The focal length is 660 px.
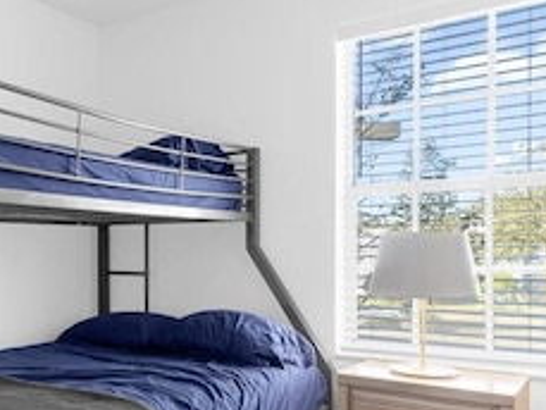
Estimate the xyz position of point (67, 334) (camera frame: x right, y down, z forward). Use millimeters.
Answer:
(-1124, 713, 3432)

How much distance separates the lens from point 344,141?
348 centimetres

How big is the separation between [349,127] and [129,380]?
174 centimetres

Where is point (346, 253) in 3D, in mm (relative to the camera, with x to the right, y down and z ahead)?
(325, 254, 3445)

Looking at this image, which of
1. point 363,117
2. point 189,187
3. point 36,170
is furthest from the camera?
point 363,117

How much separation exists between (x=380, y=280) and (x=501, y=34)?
1255 mm

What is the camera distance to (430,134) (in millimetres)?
3357

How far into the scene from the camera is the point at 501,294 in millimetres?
3144

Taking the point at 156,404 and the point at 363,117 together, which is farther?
the point at 363,117

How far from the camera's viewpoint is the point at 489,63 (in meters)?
3.25

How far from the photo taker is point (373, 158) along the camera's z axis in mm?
3455

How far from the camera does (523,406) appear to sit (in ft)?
8.80

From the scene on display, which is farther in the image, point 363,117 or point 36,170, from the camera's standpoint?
point 363,117

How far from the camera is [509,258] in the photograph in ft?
10.3

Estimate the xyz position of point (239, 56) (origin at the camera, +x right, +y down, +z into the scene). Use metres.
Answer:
(-0.22, -0.79, 3.68)

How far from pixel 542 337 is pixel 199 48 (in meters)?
2.20

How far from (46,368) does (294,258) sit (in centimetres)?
140

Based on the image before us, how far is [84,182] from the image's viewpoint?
2158mm

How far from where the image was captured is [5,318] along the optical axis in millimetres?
3270

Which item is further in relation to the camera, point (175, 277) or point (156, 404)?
point (175, 277)

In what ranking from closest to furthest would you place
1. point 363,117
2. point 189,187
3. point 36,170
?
point 36,170
point 189,187
point 363,117

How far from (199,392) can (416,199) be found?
5.04 feet

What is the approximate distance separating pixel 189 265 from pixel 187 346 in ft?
2.51
